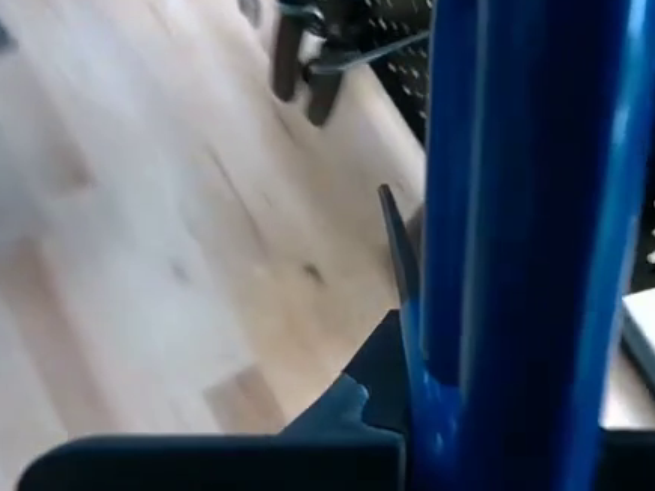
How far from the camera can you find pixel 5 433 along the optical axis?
330mm

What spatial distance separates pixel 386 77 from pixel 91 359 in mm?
320

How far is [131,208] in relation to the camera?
384 millimetres

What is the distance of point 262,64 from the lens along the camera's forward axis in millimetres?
438

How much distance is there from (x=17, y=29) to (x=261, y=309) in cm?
30.4

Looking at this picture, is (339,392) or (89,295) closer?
(339,392)

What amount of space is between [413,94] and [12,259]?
0.33m

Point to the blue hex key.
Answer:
(536, 201)

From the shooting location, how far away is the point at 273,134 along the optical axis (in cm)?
41.9

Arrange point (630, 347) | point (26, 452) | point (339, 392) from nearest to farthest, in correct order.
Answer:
point (339, 392) → point (26, 452) → point (630, 347)

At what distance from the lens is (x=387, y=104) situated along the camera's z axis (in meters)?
0.44

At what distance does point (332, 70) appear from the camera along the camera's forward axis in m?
0.28

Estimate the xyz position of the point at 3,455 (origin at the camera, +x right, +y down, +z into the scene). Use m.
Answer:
(-0.206, 0.134, 0.326)

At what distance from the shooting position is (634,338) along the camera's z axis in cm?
39.9

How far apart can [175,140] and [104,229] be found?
0.294 feet

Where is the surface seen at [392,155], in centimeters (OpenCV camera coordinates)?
(5.8, -7.9, 43.0)

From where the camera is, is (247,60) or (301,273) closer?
(301,273)

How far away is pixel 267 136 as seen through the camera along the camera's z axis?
0.42m
